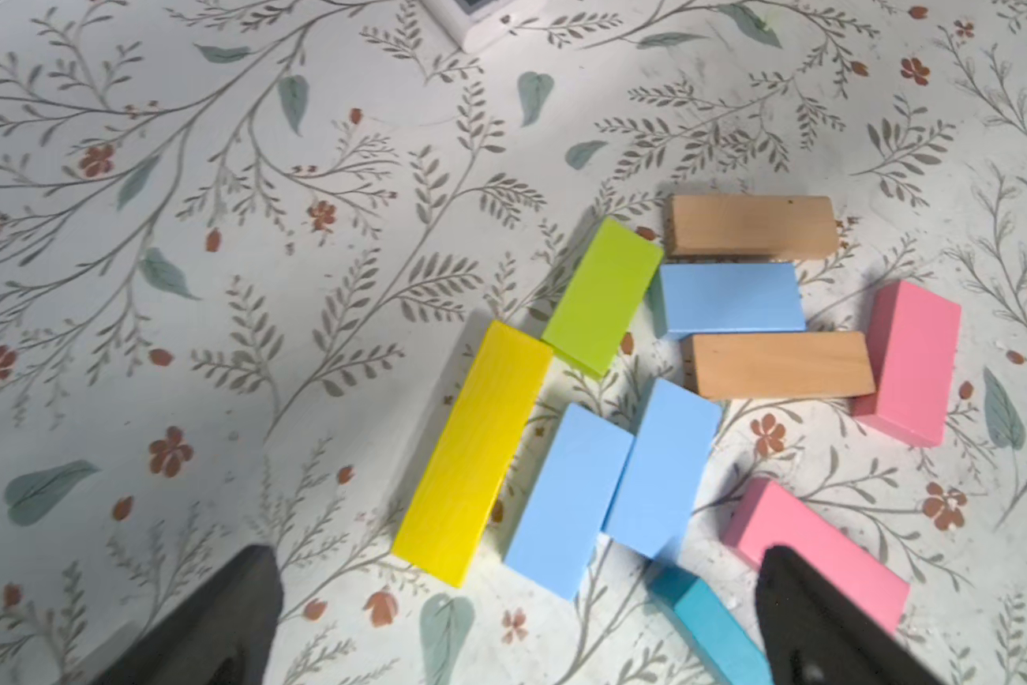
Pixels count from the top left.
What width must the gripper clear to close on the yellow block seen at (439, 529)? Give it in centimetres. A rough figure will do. Approximately 3 centimetres.
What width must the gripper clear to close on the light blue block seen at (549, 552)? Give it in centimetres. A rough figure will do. Approximately 3 centimetres.
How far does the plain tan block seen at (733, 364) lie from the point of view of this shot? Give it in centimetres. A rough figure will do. Approximately 22 centimetres.
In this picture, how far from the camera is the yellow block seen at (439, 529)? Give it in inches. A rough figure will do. Approximately 8 inches.
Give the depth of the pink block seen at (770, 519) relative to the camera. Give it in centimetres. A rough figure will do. Approximately 20 centimetres.
